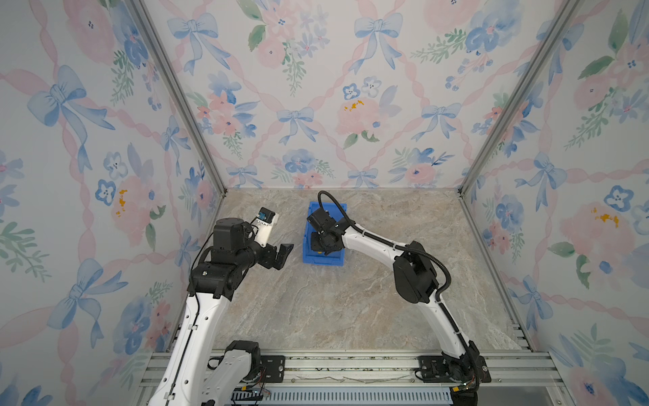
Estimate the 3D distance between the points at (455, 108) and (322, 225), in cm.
67.7
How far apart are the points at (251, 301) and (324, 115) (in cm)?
73.8
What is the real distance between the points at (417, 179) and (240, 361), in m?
1.028
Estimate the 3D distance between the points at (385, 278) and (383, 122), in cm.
60.4
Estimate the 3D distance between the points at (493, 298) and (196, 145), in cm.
126.1
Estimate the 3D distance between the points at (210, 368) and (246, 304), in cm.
20.6
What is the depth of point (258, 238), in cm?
62.5
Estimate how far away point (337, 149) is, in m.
1.089
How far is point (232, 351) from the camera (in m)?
0.646
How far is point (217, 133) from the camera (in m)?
1.022
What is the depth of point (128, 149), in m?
0.666
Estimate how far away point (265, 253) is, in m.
0.634
